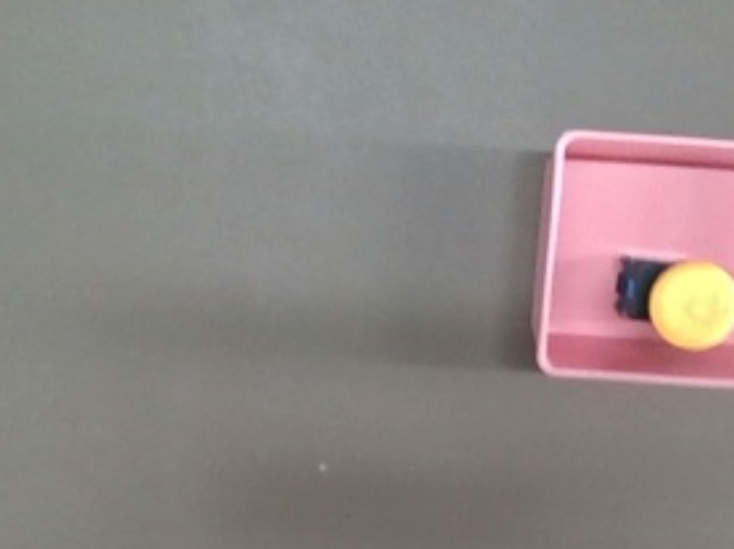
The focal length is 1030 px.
**Question:** If I'm looking through this camera, how far away is point column 109, row 46?
**Answer:** 0.516 meters

**Question:** Give the depth of point column 194, row 69 relative to the camera.
**Answer:** 0.517 meters

**Question:** Camera distance of point column 592, row 318?
**Answer:** 0.525 meters

**Question:** distance point column 592, row 318 and point column 27, row 492
**Answer:** 0.312 meters

**Question:** How long would a straight line from point column 194, row 69 to point column 574, row 77 be?
**Answer:** 0.188 meters

**Question:** Give me the depth of point column 463, row 32.
**Answer:** 0.514 meters

